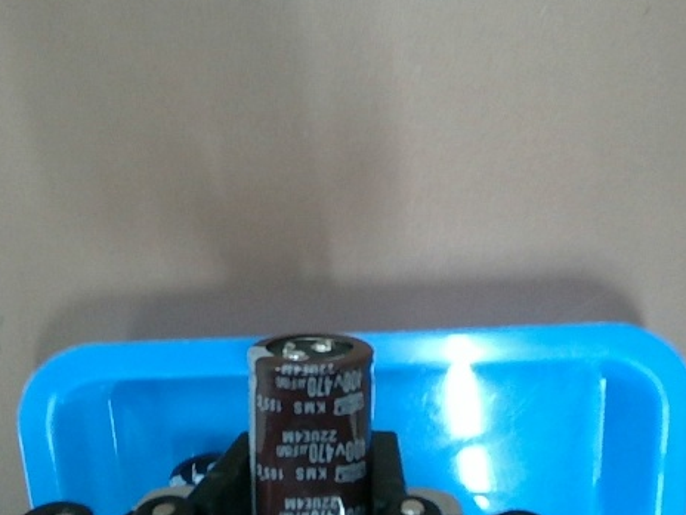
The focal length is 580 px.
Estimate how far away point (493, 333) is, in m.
0.210
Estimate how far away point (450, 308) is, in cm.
24.2
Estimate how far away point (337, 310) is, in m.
0.243
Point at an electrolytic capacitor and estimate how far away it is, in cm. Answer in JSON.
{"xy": [308, 478], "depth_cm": 12.5}
